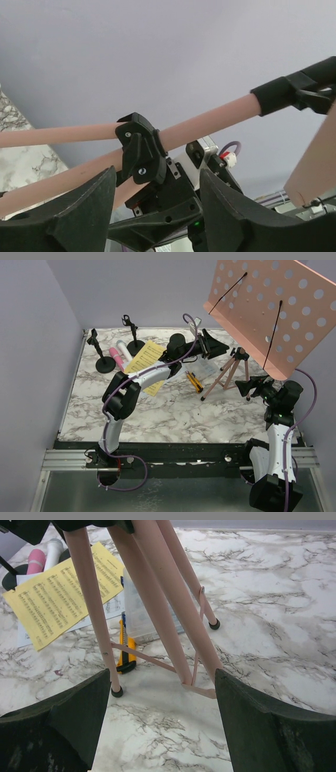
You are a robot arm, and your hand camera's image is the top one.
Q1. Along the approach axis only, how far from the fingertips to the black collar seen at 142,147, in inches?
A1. ~1.3 inches

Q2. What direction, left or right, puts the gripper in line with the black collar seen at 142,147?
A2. left

